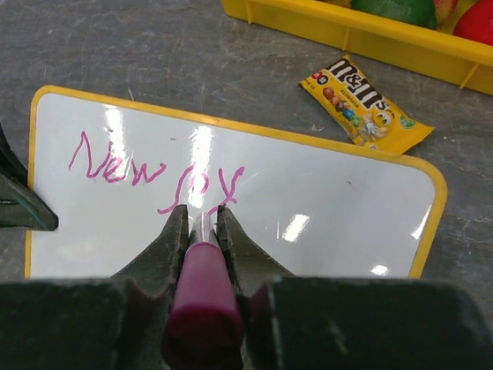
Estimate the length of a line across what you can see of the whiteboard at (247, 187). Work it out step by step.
Physical span ≈ 30.6 cm
Edges: (29, 181), (445, 194)
Span in the image = √((445 − 29)² + (194 − 181)²) = 416 px
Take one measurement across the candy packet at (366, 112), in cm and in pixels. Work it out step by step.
Physical span ≈ 12.2 cm
Edges: (318, 71), (408, 148)
Span in the image = √((408 − 318)² + (148 − 71)²) = 118 px
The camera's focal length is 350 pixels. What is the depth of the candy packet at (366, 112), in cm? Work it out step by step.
Depth = focal length × physical span / span in the image = 350 × 12.2 / 118 = 36.2 cm
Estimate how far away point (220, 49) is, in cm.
44.5
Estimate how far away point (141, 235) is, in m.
0.264
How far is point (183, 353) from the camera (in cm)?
6.5
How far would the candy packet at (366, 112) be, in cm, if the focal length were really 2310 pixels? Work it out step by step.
Depth = focal length × physical span / span in the image = 2310 × 12.2 / 118 = 238.8 cm
